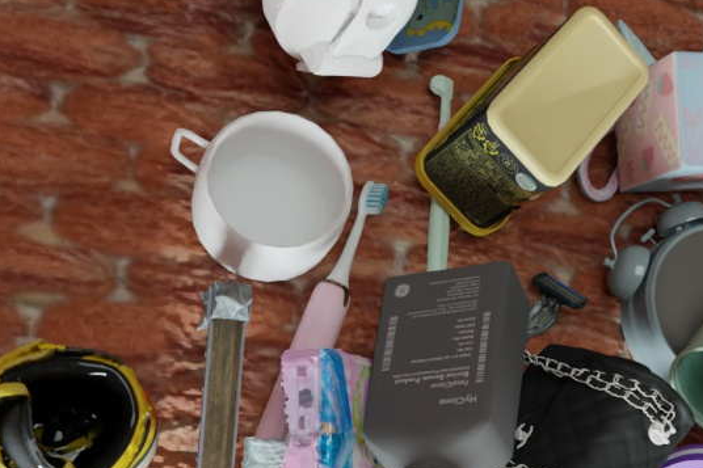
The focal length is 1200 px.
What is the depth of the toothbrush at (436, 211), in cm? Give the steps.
Edge pixels: (441, 74), (438, 269)
Actual size across the line of sight ~ 13.2 cm
Size in pixels = sqrt((441 - 438)**2 + (269 - 74)**2) = 195 px
Distance from the camera = focal length * actual size / size in pixels = 1200 * 13.2 / 195 = 81.2 cm
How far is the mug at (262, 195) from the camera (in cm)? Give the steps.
Edge pixels: (174, 159), (346, 159)
Actual size across the line of sight ~ 10.6 cm
Size in pixels = 346 - 174 = 172 px
Distance from the camera = focal length * actual size / size in pixels = 1200 * 10.6 / 172 = 74.0 cm
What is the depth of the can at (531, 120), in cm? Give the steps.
Edge pixels: (446, 211), (622, 35)
Actual size across the line of sight ~ 16.2 cm
Size in pixels = sqrt((622 - 446)**2 + (211 - 35)**2) = 249 px
Distance from the camera = focal length * actual size / size in pixels = 1200 * 16.2 / 249 = 78.1 cm
